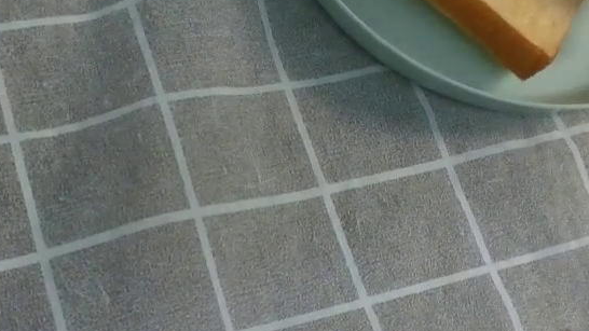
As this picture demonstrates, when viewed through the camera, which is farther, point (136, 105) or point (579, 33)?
point (579, 33)

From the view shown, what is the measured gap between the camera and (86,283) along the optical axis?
27.2 cm

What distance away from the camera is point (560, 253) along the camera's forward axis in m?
0.339

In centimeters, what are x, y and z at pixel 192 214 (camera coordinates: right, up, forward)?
(-3.1, -1.5, 29.2)

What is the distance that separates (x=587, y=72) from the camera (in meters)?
0.366

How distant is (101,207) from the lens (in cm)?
28.2

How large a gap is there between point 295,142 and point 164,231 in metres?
0.055

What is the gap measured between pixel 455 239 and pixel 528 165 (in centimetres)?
4.4

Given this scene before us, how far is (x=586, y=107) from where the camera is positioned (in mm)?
344

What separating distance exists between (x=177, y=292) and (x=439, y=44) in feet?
0.422

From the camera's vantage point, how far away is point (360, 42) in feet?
1.074

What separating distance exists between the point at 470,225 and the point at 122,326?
0.408ft

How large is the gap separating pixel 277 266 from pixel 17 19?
0.111 metres

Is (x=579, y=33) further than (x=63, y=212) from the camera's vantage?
Yes

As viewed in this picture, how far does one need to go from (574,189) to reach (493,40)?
0.062 m

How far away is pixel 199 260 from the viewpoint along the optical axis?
0.944ft

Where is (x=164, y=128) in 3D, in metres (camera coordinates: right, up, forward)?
(-0.040, 0.011, 0.297)

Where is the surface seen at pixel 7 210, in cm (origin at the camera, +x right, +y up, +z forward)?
(-8.2, -1.3, 27.2)

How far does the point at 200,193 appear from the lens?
0.968 feet

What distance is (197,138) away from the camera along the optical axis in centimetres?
30.0
